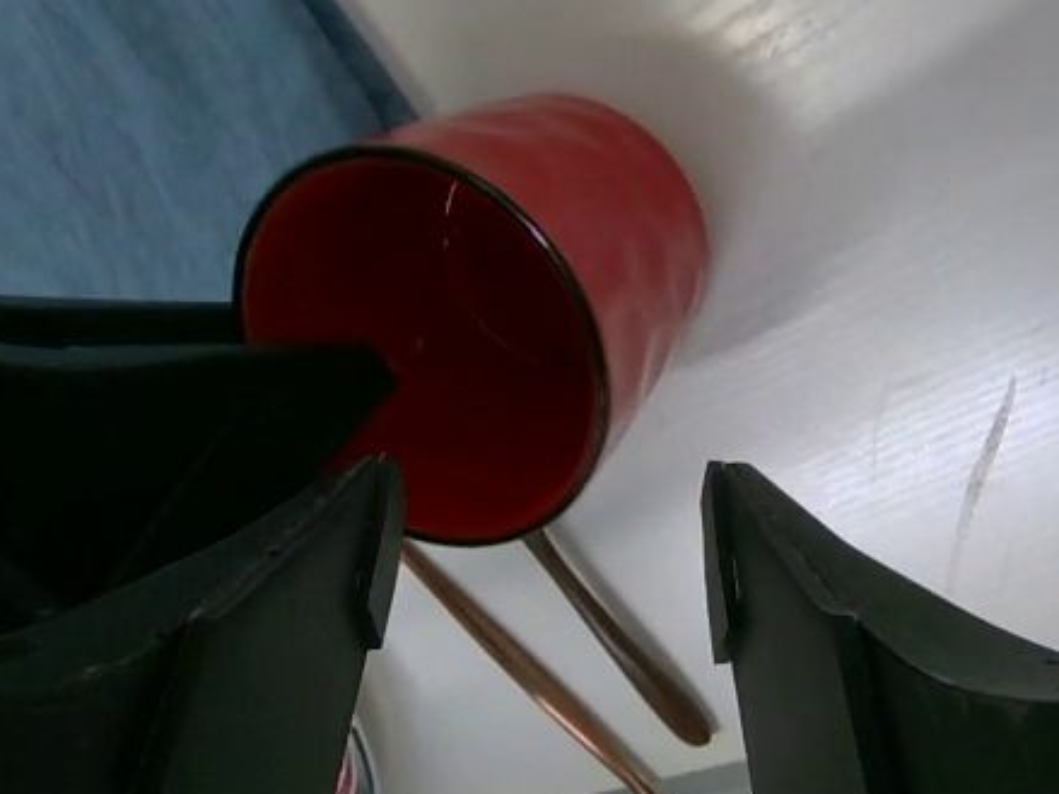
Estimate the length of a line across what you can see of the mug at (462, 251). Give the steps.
Physical span ~ 7.3 cm
Edge pixels: (373, 140), (614, 441)
Span in the image = sqrt((614 - 373)**2 + (441 - 140)**2) = 386 px
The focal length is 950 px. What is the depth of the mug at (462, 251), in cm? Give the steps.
Distance = focal length * physical span / span in the image = 950 * 7.3 / 386 = 18.0 cm
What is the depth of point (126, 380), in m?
0.166
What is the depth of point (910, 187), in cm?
22.2
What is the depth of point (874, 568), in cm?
9.9
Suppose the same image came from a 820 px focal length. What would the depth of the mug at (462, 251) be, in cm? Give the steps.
Distance = focal length * physical span / span in the image = 820 * 7.3 / 386 = 15.5 cm
